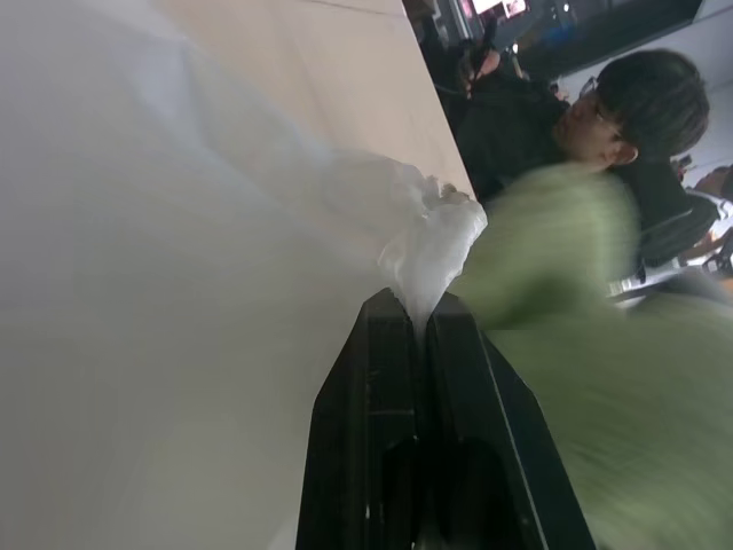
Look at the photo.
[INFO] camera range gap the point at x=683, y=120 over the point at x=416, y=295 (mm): 771
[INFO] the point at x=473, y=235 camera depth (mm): 90
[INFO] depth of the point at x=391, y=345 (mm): 69
